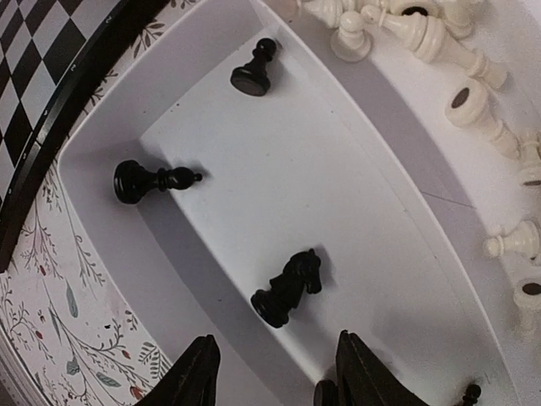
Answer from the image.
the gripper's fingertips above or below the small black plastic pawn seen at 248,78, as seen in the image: below
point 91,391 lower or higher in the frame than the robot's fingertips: lower
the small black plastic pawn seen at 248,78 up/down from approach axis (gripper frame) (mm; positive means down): -86
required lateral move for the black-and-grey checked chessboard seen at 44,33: left
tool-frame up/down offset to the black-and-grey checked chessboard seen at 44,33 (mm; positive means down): -132
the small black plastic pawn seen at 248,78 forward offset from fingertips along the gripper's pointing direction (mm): 48
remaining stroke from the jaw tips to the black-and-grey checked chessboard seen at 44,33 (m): 0.095
